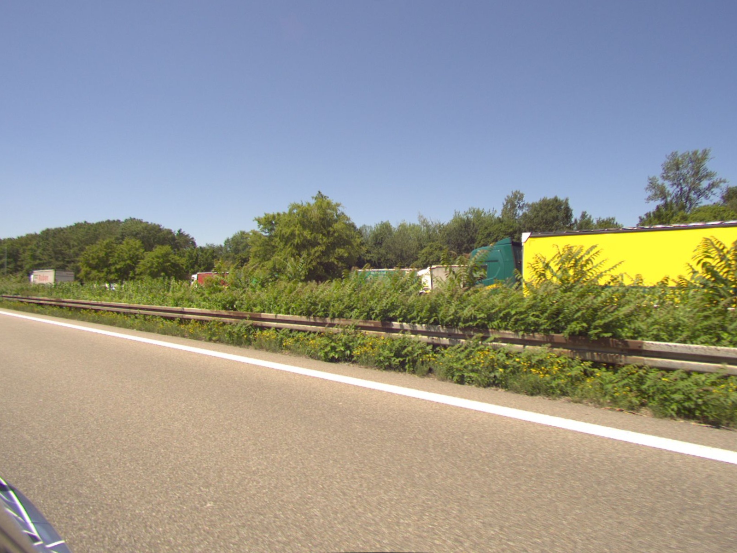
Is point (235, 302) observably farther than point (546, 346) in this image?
Yes

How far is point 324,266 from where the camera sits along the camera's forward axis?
47.7 m

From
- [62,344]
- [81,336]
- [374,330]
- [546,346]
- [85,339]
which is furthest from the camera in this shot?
[81,336]

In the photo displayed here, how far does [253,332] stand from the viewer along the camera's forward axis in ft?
36.7

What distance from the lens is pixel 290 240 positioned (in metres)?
44.5

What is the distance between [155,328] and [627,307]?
42.1 ft

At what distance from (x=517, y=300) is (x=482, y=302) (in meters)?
0.58

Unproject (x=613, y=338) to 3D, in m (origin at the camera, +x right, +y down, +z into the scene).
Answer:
(3.05, 0.75, 5.62)

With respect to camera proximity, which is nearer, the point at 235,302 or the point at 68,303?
the point at 235,302

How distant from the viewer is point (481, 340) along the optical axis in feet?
22.4

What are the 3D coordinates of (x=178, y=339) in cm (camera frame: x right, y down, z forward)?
(-484, 156, 1190)

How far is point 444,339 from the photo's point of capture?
24.1 feet

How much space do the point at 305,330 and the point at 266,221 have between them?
145 ft

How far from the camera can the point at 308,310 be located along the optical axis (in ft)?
32.6

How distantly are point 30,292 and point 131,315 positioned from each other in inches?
691

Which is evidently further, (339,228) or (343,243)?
(343,243)

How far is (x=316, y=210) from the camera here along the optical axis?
46.8 metres

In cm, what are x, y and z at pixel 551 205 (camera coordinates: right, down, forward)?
(3003, -1134, 7455)

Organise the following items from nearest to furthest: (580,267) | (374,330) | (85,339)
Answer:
1. (580,267)
2. (374,330)
3. (85,339)

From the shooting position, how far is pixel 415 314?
8001mm

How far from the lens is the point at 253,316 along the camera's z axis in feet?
36.0

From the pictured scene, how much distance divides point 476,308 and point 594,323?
1.83 m

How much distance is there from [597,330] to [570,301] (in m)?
0.64
